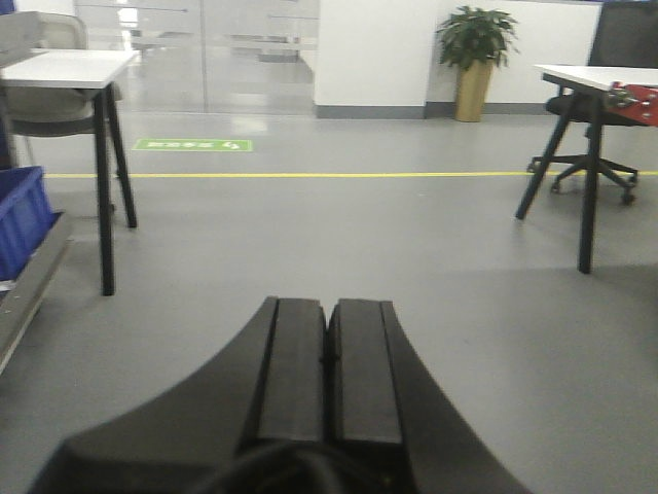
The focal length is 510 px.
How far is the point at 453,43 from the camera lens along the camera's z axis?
406.9 cm

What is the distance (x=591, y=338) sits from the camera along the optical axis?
5.330ft

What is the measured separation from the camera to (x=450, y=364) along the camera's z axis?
1.478 m

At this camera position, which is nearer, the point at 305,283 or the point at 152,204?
the point at 305,283

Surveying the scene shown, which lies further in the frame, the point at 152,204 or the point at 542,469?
the point at 152,204

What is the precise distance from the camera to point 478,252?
2.145m

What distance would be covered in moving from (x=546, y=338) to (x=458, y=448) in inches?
67.71

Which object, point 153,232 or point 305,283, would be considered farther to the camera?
point 153,232

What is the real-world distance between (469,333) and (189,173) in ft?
6.038

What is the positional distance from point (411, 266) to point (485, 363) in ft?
1.931

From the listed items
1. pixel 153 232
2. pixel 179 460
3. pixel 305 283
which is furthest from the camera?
pixel 153 232

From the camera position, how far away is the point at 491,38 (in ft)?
12.961

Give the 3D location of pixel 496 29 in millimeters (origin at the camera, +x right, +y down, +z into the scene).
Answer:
(1365, -1491, 3923)

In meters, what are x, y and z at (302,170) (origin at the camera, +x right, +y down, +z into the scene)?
(-0.089, -0.317, 3.002)

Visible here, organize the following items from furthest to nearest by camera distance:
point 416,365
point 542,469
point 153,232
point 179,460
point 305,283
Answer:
point 153,232 → point 305,283 → point 542,469 → point 416,365 → point 179,460

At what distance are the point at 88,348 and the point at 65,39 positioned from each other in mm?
1228

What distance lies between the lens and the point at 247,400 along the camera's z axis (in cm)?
7.8

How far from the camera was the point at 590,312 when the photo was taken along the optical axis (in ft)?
5.780

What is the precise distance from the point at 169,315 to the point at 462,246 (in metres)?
1.244

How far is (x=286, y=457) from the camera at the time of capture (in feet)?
0.241

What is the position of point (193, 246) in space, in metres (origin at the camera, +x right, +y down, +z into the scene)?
(-0.507, 0.093, 2.078)

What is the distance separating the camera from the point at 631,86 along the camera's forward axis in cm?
158.9
